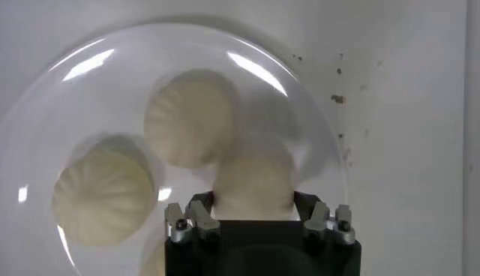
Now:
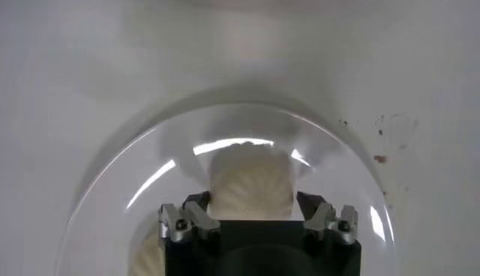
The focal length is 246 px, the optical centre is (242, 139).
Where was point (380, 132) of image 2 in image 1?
[339, 71]
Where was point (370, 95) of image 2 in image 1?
[328, 31]
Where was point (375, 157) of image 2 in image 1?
[332, 97]
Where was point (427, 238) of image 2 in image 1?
[386, 187]
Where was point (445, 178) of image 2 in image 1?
[409, 124]
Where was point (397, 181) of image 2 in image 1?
[356, 123]
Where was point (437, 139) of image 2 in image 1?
[401, 82]
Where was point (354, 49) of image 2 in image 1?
out of view
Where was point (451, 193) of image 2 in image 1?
[414, 140]
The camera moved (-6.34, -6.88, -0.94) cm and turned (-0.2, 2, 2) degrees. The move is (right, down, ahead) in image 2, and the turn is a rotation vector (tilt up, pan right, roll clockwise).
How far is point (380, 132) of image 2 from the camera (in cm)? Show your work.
In image 1: (339, 71)
Lens distortion: small
With the camera's turn undone = (339, 71) rotated by (0.2, -2, -2) degrees = (327, 68)
Shift in y = 68 - 132 = -64 px
Pixels from centre = 68 - 139 = -71 px
Depth = (focal length × move down - pixels from centre × move ahead) / shift = (246 × (-6.88) - (-71) × (-0.94)) / (-64) = (-1692.48 - 66.74) / (-64) = -1759.22 / (-64) = 27.5 cm
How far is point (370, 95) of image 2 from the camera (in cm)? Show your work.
In image 1: (328, 31)
Lens distortion: small
With the camera's turn undone = (328, 31) rotated by (0.2, -2, -2) degrees = (315, 28)
Shift in y = 28 - 95 = -67 px
Pixels from centre = 28 - 139 = -111 px
Depth = (focal length × move down - pixels from centre × move ahead) / shift = (246 × (-6.88) - (-111) × (-0.94)) / (-67) = (-1692.48 - 104.34) / (-67) = -1796.82 / (-67) = 26.8 cm
